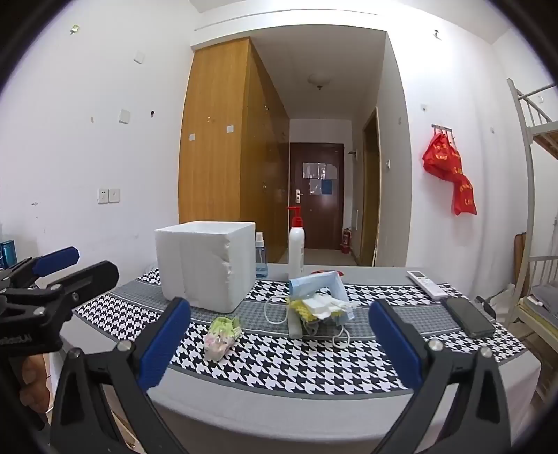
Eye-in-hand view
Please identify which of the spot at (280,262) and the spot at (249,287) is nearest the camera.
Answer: the spot at (249,287)
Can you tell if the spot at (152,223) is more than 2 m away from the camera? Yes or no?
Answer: no
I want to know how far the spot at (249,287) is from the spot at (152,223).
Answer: 1.28 m
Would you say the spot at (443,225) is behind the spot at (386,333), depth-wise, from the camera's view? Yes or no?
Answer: yes
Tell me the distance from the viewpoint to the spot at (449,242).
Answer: 1.25 m
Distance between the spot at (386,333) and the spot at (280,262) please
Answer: 3.22 m
